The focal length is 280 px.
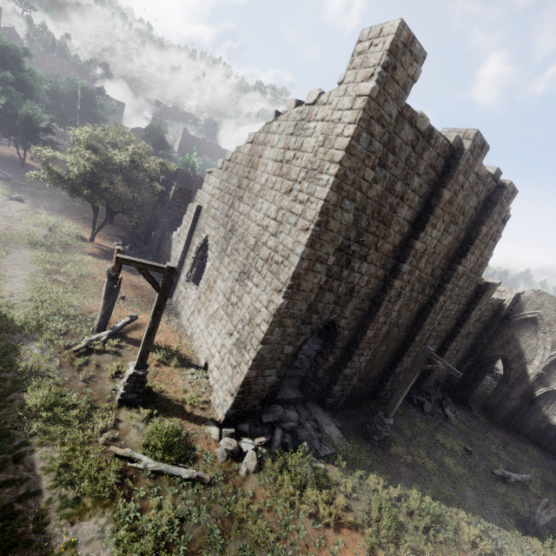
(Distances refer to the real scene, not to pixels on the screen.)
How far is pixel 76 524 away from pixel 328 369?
9034 millimetres

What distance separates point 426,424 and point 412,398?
1.88 metres

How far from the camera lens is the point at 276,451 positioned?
8.67 meters

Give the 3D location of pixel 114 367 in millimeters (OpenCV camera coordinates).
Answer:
(-5854, 3183, 9938)

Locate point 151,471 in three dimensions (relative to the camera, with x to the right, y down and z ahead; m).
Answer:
(-3.29, 5.02, 7.23)

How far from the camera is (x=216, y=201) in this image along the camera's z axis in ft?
46.0

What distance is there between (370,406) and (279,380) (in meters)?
6.83

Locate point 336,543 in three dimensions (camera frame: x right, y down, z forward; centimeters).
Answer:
(154, 695, 728)

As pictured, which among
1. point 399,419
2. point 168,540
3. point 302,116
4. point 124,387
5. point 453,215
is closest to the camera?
point 168,540

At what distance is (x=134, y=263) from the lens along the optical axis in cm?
744

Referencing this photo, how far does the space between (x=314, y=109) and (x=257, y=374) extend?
28.8 ft

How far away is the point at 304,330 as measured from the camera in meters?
10.1

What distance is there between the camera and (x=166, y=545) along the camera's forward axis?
19.6 ft

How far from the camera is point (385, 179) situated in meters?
8.79

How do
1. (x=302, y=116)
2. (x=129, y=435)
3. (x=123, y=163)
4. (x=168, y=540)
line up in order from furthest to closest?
(x=123, y=163)
(x=302, y=116)
(x=129, y=435)
(x=168, y=540)

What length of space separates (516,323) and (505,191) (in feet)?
41.7

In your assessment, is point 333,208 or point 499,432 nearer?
point 333,208

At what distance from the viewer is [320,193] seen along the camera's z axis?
761 centimetres

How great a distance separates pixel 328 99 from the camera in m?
8.35

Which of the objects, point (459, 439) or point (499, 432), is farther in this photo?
point (499, 432)

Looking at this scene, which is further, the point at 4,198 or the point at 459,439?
the point at 4,198

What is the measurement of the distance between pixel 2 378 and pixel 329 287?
33.6 ft

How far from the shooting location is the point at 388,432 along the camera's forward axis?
1312 centimetres
